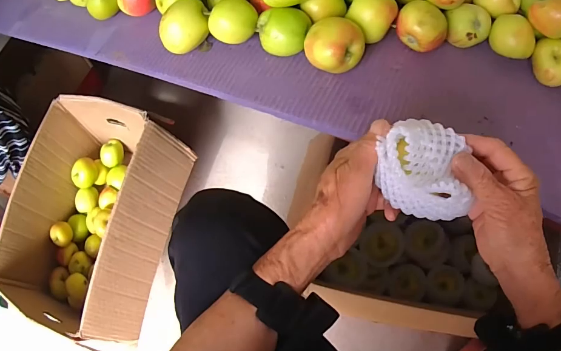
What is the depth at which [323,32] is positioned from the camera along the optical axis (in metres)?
0.381

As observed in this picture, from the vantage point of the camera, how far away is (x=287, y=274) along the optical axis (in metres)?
0.286

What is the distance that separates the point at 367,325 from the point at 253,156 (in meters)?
0.456

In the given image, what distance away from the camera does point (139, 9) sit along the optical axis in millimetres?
465

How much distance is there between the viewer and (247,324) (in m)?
0.275

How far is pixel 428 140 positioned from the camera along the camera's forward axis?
0.855ft

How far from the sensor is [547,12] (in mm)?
341

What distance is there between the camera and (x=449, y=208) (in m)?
0.244

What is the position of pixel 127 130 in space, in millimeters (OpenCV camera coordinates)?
(-345, -102, 776)

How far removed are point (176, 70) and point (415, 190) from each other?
0.337 meters

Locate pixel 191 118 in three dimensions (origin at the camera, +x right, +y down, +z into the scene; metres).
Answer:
(-0.237, -0.146, 0.947)

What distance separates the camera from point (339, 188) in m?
0.286

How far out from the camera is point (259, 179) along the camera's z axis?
851mm

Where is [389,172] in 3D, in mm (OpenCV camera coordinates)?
(80, -3, 270)

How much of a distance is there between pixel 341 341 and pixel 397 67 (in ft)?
1.776
